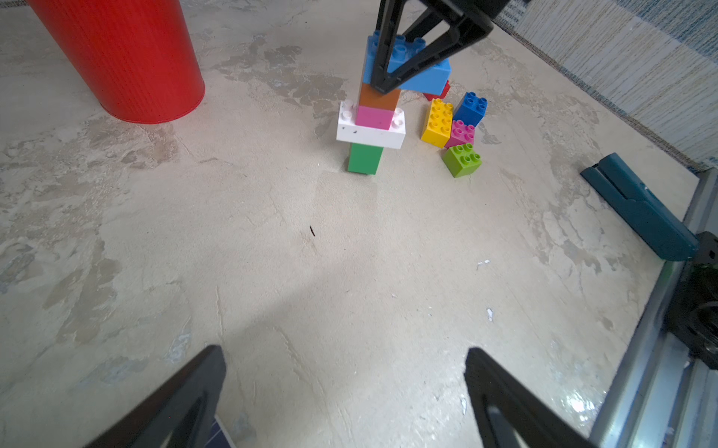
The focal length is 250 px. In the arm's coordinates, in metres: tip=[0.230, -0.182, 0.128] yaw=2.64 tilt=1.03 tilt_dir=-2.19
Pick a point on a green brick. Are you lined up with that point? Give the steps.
Green brick: pixel (364, 157)
Spot straight below the gripper: (323, 371)
Offset right in the image ≈ 0.032 m
Offset up in the image ≈ 0.183 m
Image right, in the arm's axes = (cos(yaw), sin(yaw)) = (cos(2.64), sin(2.64)) = (-0.877, 0.481)
Image up, in the arm's axes = (-sin(yaw), cos(yaw)) = (-0.481, -0.877)
Move = offset right · image right + offset up · image up = 0.032 · (-0.877, 0.481) + 0.183 · (-0.481, -0.877) = (-0.116, -0.145) m
Target = tip + move = (0.230, -0.182) + (-0.116, -0.145) = (0.114, -0.327) m
Length of the move = √((-0.116)² + (-0.145)²) = 0.186 m
Lined up (within 0.02 m)? 0.186 ≥ 0.02, so no
